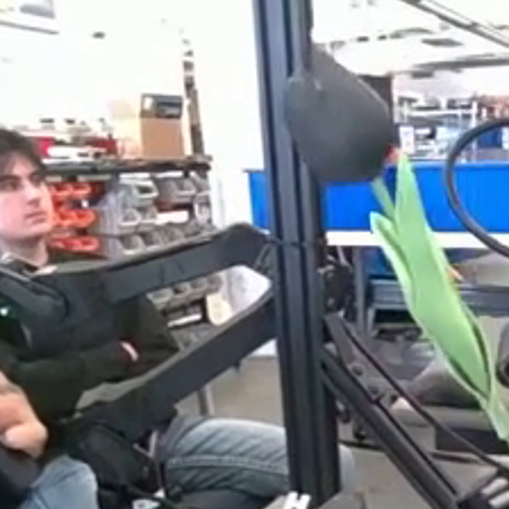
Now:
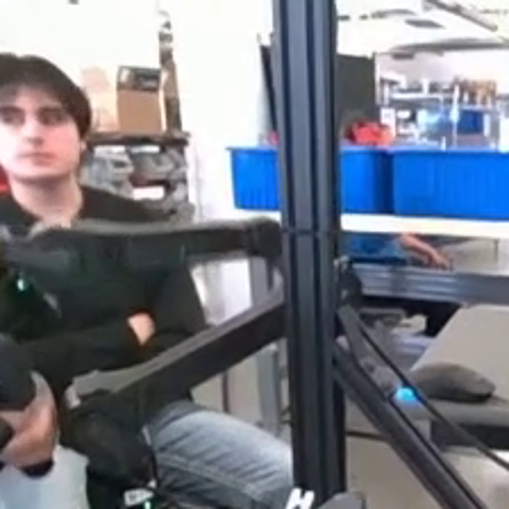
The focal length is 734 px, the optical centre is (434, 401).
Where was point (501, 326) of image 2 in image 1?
out of view
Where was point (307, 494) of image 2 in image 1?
[303, 497]
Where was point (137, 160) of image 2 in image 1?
[161, 185]
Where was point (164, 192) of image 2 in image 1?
[188, 215]
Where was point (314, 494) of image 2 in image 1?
[310, 497]
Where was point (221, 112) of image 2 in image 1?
[237, 137]
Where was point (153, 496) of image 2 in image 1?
[160, 505]
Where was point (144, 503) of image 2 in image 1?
out of view
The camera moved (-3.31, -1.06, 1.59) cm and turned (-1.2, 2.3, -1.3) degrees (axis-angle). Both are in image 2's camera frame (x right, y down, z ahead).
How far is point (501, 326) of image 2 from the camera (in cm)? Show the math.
Same point in image 1: out of view, so can't triangulate
Depth ≈ 129.1 cm
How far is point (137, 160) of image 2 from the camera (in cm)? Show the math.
Same point in image 1: (161, 185)
Lens distortion: small
Without the rotation = (161, 185) rotated by (1.2, -2.3, 1.3) degrees = (130, 158)
Parallax in x = 130 - 137 = -7 px, too small to triangulate
Depth ≈ 341.5 cm
